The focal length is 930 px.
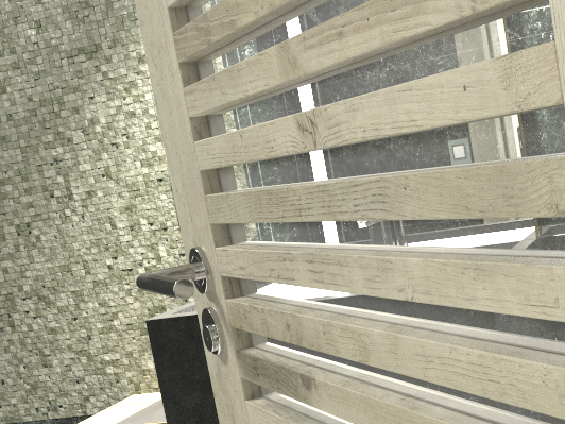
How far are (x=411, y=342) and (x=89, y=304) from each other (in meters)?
2.35

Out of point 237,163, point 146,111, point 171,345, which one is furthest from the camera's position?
point 146,111

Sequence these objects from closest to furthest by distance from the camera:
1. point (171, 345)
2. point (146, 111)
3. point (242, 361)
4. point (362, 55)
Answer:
point (362, 55) < point (242, 361) < point (171, 345) < point (146, 111)

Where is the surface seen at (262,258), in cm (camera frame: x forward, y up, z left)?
(103, -5, 2)

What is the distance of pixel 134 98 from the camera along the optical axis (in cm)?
282

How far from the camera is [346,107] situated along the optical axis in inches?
30.5

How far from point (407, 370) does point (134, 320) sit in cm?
224

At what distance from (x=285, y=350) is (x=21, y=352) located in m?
2.19

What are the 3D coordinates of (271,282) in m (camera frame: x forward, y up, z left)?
(1.02, -0.08, 0.01)

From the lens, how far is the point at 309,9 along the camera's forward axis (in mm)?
855

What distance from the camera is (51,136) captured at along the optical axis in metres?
2.96

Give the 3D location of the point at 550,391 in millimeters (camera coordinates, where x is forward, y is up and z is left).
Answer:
(571, -115, -169)

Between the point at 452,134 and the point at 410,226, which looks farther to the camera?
the point at 410,226

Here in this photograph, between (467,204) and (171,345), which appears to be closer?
(467,204)

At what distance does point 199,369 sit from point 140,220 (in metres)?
0.84

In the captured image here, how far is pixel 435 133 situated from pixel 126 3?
224cm

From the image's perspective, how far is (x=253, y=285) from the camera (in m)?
1.15

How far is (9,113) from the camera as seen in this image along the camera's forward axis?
3015 mm

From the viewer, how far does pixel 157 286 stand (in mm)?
1130

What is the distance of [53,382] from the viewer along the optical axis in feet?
10.1

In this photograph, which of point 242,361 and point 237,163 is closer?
point 237,163

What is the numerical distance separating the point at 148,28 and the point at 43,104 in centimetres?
176

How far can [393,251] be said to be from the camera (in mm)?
788
